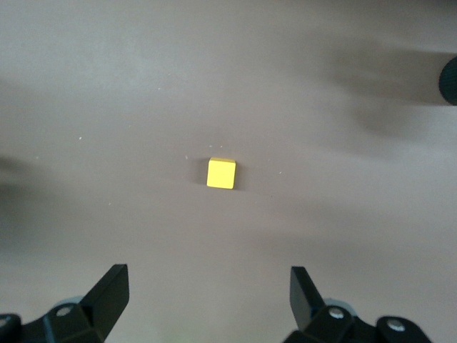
Tell me how far the end effector's fingertips are from the yellow block at 222,174. (in metres) Round it. Digits only.
0.35
